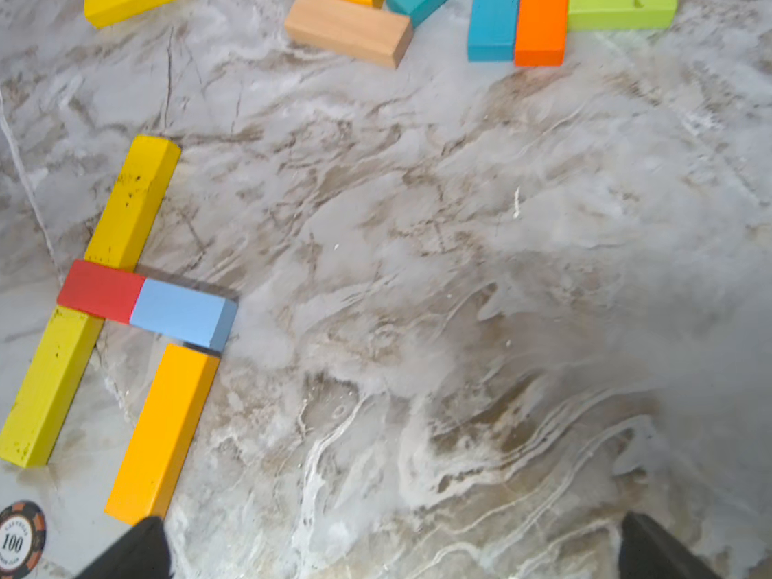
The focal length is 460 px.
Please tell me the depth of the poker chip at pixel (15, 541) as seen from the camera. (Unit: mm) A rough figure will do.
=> 271
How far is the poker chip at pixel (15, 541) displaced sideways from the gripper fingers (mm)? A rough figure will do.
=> left by 225
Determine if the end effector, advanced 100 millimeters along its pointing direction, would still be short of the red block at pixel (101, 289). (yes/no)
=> yes
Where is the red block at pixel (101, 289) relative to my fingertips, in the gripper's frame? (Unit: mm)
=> left by 189, down by 50, forward by 195
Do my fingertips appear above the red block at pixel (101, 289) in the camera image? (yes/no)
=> no
